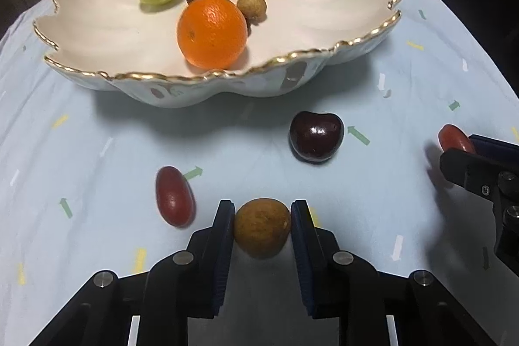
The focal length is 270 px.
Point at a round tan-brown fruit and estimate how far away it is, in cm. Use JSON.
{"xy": [262, 228], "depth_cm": 10.9}
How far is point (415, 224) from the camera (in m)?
0.130
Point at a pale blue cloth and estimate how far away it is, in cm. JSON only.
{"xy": [47, 158], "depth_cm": 14.9}
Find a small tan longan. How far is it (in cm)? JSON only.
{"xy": [251, 6], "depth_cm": 18.4}
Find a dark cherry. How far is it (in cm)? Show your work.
Position in the image: (316, 136)
Endpoints: (288, 136), (342, 140)
Size in pixels = √((342 - 288)² + (140 - 136)²) = 54 px
True size ≈ 3.0 cm
Distance = focal length · true size / size in pixels = 270 · 3.0 / 54 = 15.0 cm
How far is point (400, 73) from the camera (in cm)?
18.0
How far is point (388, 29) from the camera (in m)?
0.116
